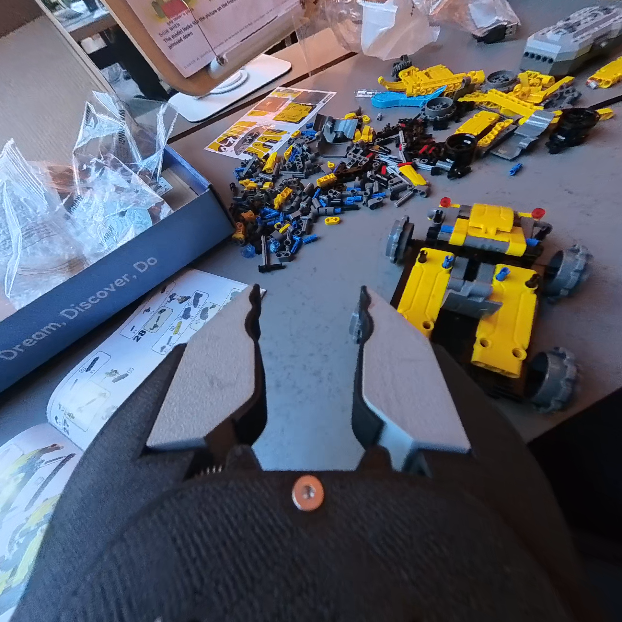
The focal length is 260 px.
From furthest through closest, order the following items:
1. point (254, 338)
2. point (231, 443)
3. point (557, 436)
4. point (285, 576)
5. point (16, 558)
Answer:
1. point (557, 436)
2. point (16, 558)
3. point (254, 338)
4. point (231, 443)
5. point (285, 576)

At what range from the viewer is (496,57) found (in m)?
0.366

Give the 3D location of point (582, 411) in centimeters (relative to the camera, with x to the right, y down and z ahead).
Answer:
(16.8, 6.2, 16.2)

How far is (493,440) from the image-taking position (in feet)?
0.205

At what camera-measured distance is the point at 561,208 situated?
228mm

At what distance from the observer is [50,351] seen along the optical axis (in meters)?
0.246

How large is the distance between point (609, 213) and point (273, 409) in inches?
12.47

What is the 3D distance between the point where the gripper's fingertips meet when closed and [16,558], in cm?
24.6

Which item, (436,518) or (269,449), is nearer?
(436,518)

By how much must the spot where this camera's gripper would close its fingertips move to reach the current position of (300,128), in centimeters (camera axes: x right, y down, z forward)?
(-1.5, -25.4, 23.1)

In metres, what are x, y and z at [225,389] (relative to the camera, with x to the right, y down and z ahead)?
(-0.025, 0.023, 0.075)

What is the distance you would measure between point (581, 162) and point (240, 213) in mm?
348

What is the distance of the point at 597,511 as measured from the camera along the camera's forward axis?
23.1 centimetres

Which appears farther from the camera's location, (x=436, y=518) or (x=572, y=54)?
(x=572, y=54)

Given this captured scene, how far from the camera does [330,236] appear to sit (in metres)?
0.269

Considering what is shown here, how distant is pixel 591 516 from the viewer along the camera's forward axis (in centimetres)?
22.9

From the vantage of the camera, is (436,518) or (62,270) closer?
(436,518)

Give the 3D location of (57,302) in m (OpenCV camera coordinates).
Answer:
(-0.217, -0.008, 0.223)

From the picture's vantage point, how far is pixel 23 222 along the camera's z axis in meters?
0.237

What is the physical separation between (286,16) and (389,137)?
291 mm

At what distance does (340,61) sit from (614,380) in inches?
23.21

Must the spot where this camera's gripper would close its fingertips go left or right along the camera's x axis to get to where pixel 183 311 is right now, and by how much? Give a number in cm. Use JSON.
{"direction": "left", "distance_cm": 12.6}

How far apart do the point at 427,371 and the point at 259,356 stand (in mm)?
55

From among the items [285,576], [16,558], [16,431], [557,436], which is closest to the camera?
[285,576]

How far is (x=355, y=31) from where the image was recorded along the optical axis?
0.368 metres

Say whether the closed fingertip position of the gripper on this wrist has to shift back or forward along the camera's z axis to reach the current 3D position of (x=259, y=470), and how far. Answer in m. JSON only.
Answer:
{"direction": "back", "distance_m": 0.096}

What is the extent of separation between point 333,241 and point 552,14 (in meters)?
0.519
